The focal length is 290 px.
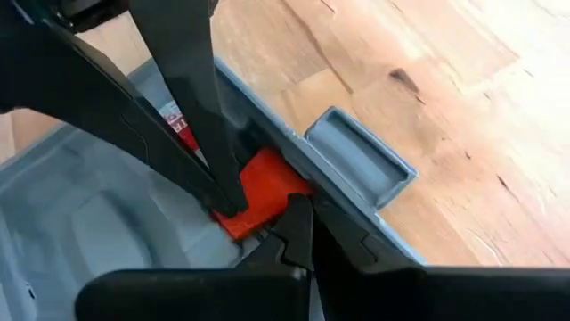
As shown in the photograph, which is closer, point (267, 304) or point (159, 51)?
point (267, 304)

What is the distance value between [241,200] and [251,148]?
0.098ft

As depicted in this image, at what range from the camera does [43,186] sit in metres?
0.13

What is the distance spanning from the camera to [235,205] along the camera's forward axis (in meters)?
0.13

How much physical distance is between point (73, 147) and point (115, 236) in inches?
1.86

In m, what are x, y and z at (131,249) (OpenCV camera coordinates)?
(-0.066, 0.038, 0.123)

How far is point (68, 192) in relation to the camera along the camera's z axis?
0.430ft

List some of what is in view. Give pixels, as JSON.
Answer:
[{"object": "latch", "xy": [361, 165]}]

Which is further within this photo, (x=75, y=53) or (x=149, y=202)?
(x=149, y=202)

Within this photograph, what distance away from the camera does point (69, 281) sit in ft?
0.40

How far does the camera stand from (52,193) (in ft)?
0.43

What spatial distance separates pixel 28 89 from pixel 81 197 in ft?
0.23

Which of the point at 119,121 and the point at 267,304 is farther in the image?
the point at 119,121

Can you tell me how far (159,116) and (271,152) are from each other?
54 mm

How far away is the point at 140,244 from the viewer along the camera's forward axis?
0.406 ft

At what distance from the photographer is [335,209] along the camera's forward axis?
92 mm

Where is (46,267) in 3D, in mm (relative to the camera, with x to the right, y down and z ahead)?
(-102, 45, 122)

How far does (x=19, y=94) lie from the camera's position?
0.07 meters
